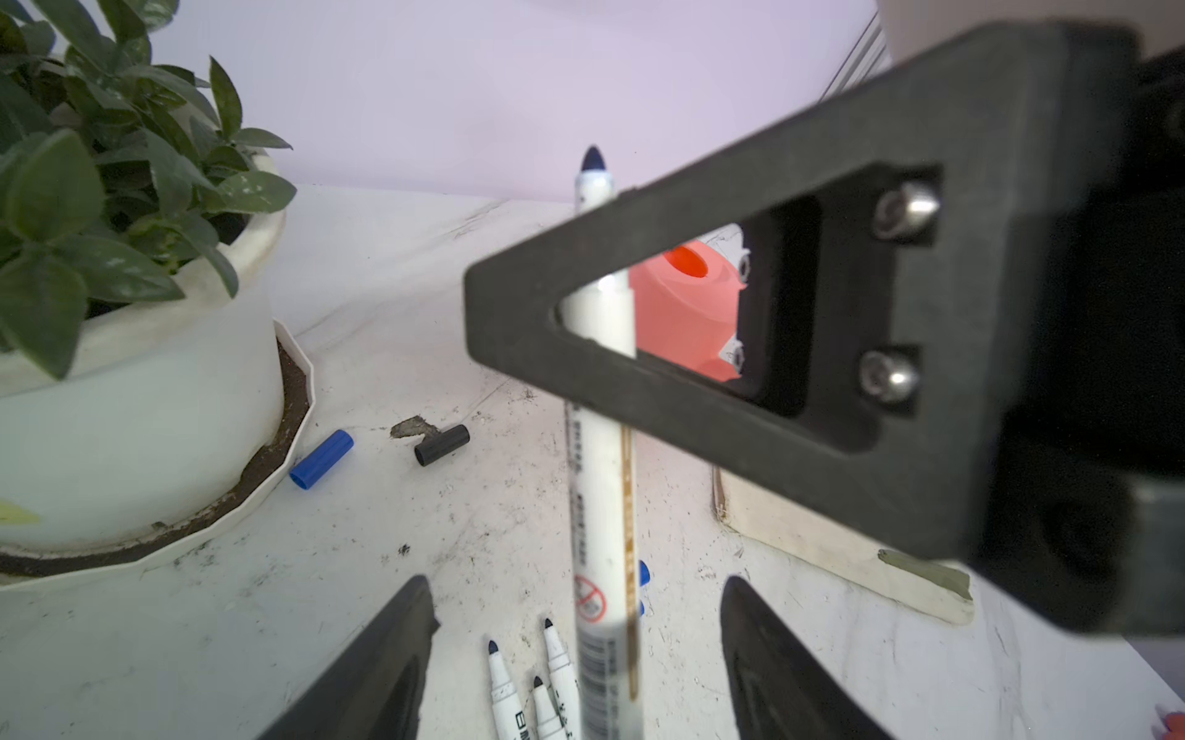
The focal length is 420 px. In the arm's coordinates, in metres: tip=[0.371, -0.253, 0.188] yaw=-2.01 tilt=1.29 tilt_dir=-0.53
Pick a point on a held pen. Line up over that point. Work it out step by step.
Held pen: at (602, 512)
Where the gripper would land: (578, 605)
Error right in the image: about -0.006 m, after correcting for the viewing angle (in raw pixels, the point is right of the landing spot)
Error up in the image: about 0.004 m
Image right, in the arm's axes = (cos(yaw), sin(yaw)) = (cos(-2.01), sin(-2.01)) = (-0.425, -0.905)
Image up, in the arm's axes = (-sin(yaw), cos(yaw)) = (0.905, -0.425)
Move = error right * image right + error up * image up = -0.006 * (-0.425, -0.905) + 0.004 * (0.905, -0.425) = (0.006, 0.004) m
Goal = tip + move = (0.371, -0.253) + (0.006, 0.004) = (0.377, -0.249) m
Length of the move = sqrt(0.006^2 + 0.004^2) = 0.007 m
Already lined up (within 0.02 m)? 0.007 < 0.02, so yes
